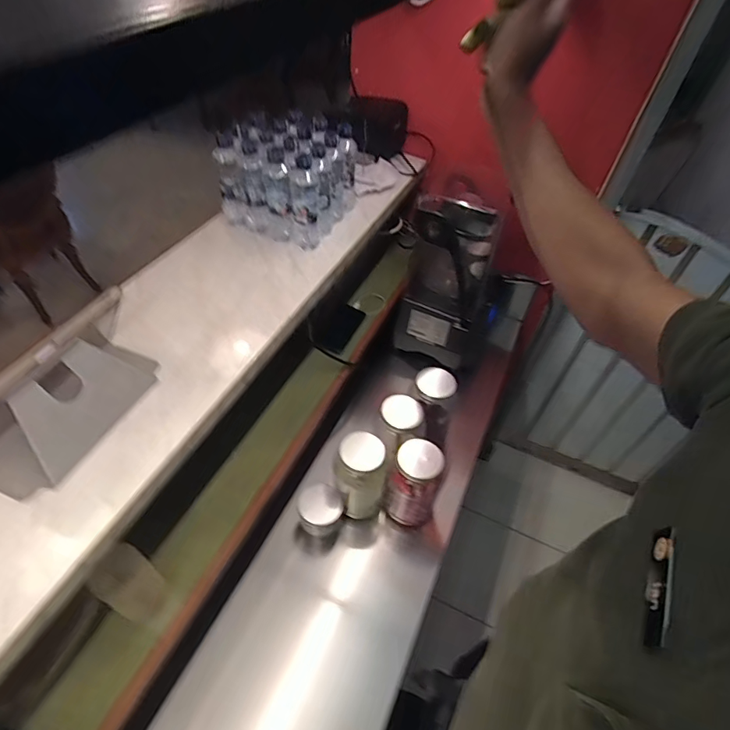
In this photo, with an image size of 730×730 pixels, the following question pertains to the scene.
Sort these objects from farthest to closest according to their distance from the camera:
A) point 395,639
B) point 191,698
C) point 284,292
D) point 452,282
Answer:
point 395,639 > point 191,698 > point 452,282 > point 284,292

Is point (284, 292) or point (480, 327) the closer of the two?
point (284, 292)

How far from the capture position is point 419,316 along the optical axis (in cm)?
127.1

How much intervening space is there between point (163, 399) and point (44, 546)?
236 millimetres

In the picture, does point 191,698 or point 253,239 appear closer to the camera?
point 253,239

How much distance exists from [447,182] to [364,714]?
183.6 centimetres

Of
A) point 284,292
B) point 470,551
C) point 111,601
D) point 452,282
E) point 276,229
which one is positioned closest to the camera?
point 111,601

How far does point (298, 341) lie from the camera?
1.02 metres

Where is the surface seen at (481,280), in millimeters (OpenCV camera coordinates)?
(362, -263, 1399)

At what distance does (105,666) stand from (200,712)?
1050mm

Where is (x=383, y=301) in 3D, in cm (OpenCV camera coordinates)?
(5.2, -18.0, 127.5)

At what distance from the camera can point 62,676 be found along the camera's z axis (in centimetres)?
65.0

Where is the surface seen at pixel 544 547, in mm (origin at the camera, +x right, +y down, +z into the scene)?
(812, 826, 2033)

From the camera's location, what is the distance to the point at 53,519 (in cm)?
56.4

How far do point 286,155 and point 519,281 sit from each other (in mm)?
870

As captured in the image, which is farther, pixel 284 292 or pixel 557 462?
pixel 557 462

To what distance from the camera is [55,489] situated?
0.58 meters

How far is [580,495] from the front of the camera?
2331 millimetres

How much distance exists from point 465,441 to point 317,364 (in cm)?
103.4

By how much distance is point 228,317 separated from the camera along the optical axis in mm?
835

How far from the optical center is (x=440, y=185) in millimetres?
1261

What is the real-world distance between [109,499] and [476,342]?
1008 mm

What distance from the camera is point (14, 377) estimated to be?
551 millimetres
